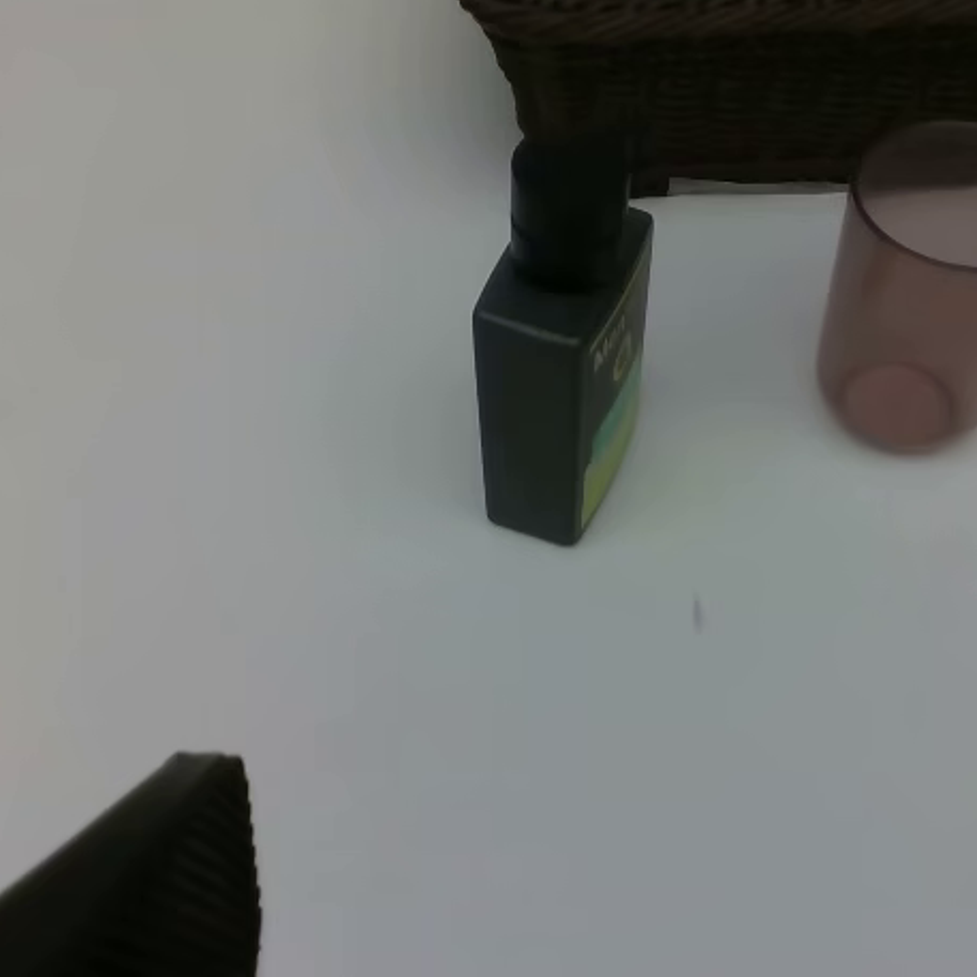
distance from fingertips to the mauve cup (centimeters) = 33.1
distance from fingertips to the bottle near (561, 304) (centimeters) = 23.5
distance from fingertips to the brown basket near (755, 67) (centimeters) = 39.2
